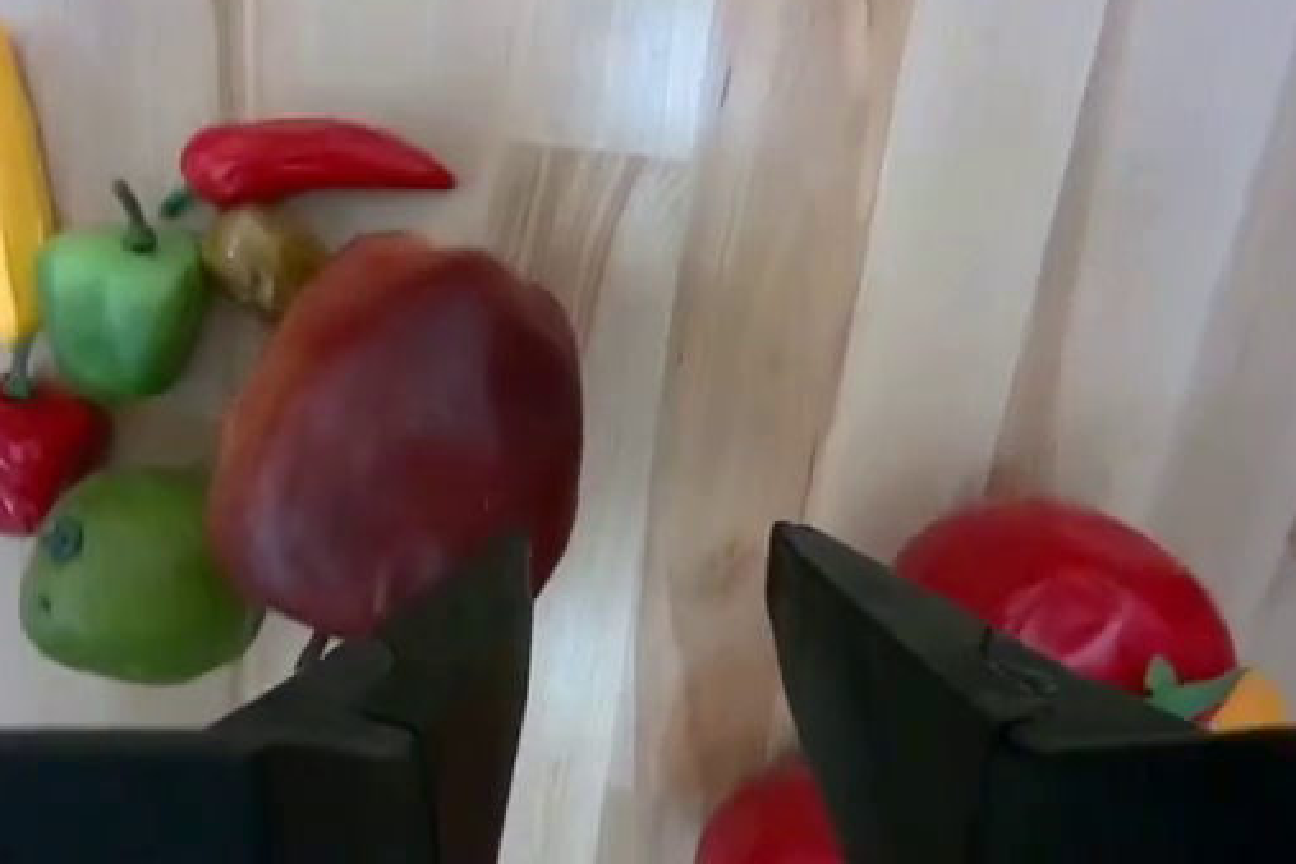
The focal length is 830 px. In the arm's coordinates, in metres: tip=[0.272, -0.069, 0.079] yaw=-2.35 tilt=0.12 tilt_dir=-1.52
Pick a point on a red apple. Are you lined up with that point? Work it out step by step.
Red apple: pixel (402, 425)
Going straight down, the gripper lands at: (589, 396)
Gap right in the image ≈ -0.035 m
Gap up in the image ≈ 0.010 m (as if seen from straight overhead; perspective puts the point's pixel below the landing spot)
Image right, in the arm's axes = (cos(yaw), sin(yaw)) = (cos(-2.35), sin(-2.35)) = (-0.703, -0.711)
Image up, in the arm's axes = (-sin(yaw), cos(yaw)) = (0.711, -0.703)
Move = gap right × image right + gap up × image up = -0.035 × (-0.703, -0.711) + 0.010 × (0.711, -0.703) = (0.032, 0.018) m
Goal = tip + move = (0.272, -0.069) + (0.032, 0.018) = (0.304, -0.051) m
Length of the move = √(0.032² + 0.018²) = 0.037 m
Lined up (within 0.02 m)? 0.037 ≥ 0.02, so no
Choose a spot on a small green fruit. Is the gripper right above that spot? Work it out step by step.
Small green fruit: pixel (136, 612)
Going straight down, the gripper lands at: (589, 396)
Gap right in the image ≈ -0.089 m
Gap up in the image ≈ -0.028 m
Image right, in the arm's axes = (cos(yaw), sin(yaw)) = (cos(-2.35), sin(-2.35)) = (-0.703, -0.711)
Image up, in the arm's axes = (-sin(yaw), cos(yaw)) = (0.711, -0.703)
Move = gap right × image right + gap up × image up = -0.089 × (-0.703, -0.711) + (-0.028) × (0.711, -0.703) = (0.043, 0.083) m
Goal = tip + move = (0.272, -0.069) + (0.043, 0.083) = (0.315, 0.014) m
Length of the move = √(0.043² + 0.083²) = 0.093 m
Lined up (within 0.02 m)? 0.093 ≥ 0.02, so no
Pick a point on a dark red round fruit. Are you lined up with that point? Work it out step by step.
Dark red round fruit: pixel (1056, 571)
Going straight down, the gripper lands at: (589, 396)
Gap right in the image ≈ 0.091 m
Gap up in the image ≈ -0.028 m
Image right, in the arm's axes = (cos(yaw), sin(yaw)) = (cos(-2.35), sin(-2.35)) = (-0.703, -0.711)
Image up, in the arm's axes = (-sin(yaw), cos(yaw)) = (0.711, -0.703)
Move = gap right × image right + gap up × image up = 0.091 × (-0.703, -0.711) + (-0.028) × (0.711, -0.703) = (-0.084, -0.045) m
Goal = tip + move = (0.272, -0.069) + (-0.084, -0.045) = (0.188, -0.114) m
Length of the move = √((-0.084)² + (-0.045)²) = 0.095 m
Lined up (within 0.02 m)? 0.095 ≥ 0.02, so no
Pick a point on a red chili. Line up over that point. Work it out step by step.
Red chili: pixel (26, 433)
Going straight down, the gripper lands at: (589, 396)
Gap right in the image ≈ -0.116 m
Gap up in the image ≈ 0.001 m
Image right, in the arm's axes = (cos(yaw), sin(yaw)) = (cos(-2.35), sin(-2.35)) = (-0.703, -0.711)
Image up, in the arm's axes = (-sin(yaw), cos(yaw)) = (0.711, -0.703)
Move = gap right × image right + gap up × image up = -0.116 × (-0.703, -0.711) + 0.001 × (0.711, -0.703) = (0.082, 0.082) m
Goal = tip + move = (0.272, -0.069) + (0.082, 0.082) = (0.354, 0.013) m
Length of the move = √(0.082² + 0.082²) = 0.116 m
Lined up already (within 0.02 m)? 0.116 ≥ 0.02, so no
